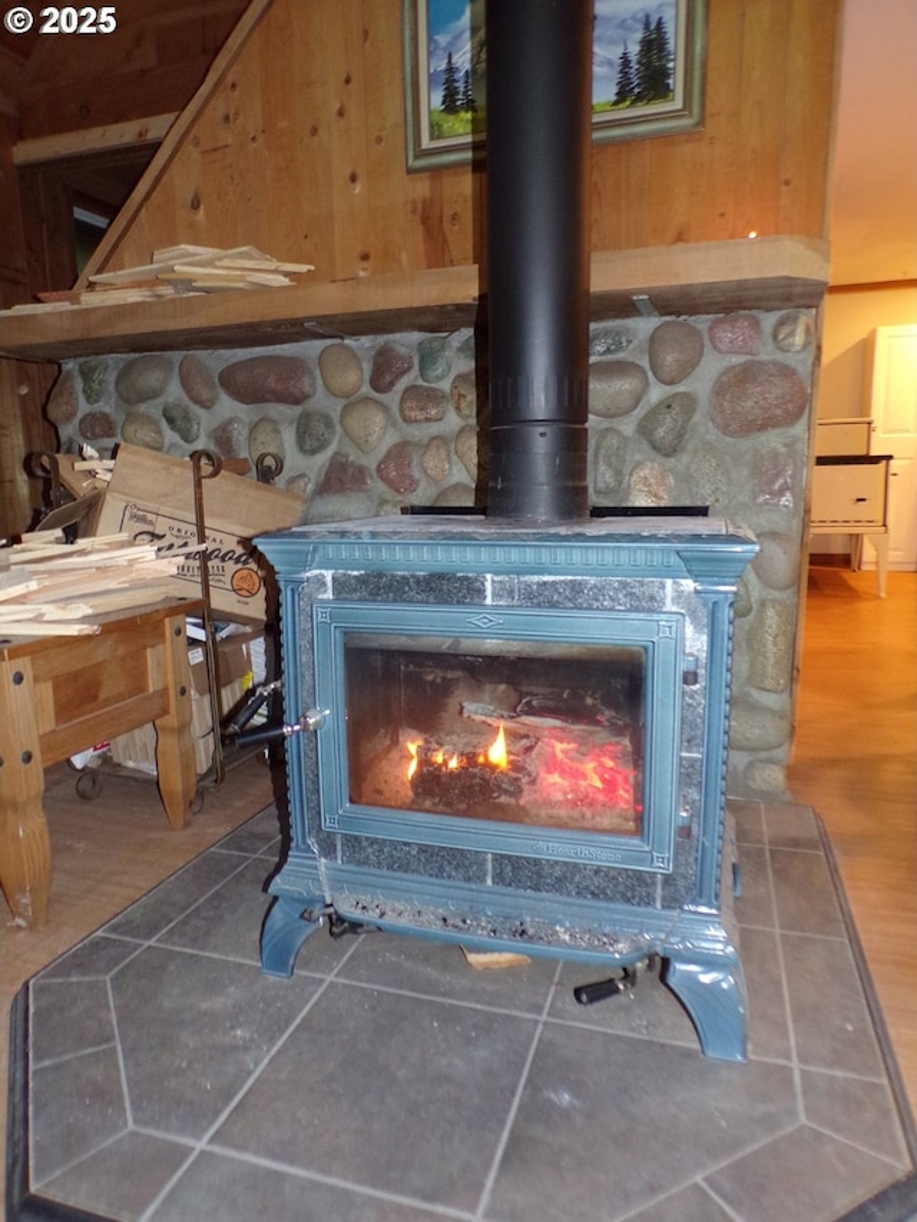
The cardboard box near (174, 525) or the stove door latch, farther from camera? cardboard box
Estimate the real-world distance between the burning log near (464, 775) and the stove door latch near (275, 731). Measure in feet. 1.0
